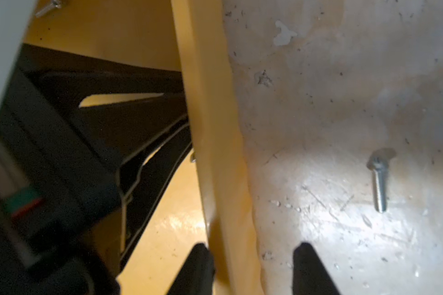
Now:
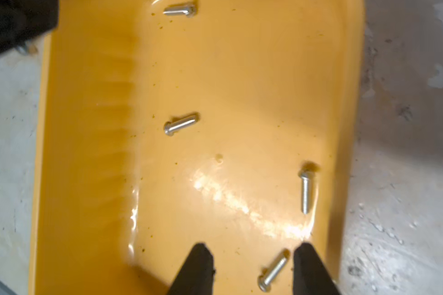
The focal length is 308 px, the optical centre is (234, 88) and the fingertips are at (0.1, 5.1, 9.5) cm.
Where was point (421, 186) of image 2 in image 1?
[299, 147]
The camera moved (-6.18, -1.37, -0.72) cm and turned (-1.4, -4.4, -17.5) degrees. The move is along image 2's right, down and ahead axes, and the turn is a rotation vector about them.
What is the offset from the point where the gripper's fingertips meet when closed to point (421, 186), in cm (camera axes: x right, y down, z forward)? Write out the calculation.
Same point in image 1: (299, 147)
Lens distortion: small
Without the rotation = (299, 147) rotated by (1.4, 4.4, 17.5) degrees = (303, 161)
Shift in x = 303 - 421 = -118 px
Pixels from centre = 303 - 234 = 69 px
Depth = (focal length * move right - pixels from centre * move ahead) / shift = (308 * (-6.18) - 69 * (-0.72)) / (-118) = (-1903.44 - (-49.68)) / (-118) = -1853.76 / (-118) = 15.7 cm
Right of the camera ≈ 9.5 cm
Down from the camera ≈ 4.7 cm
Offset = (right, down, depth) - fingertips = (9.5, 4.7, 15.7) - (0.1, 5.1, 9.5) = (9.4, -0.4, 6.2) cm
Between the fingers? no
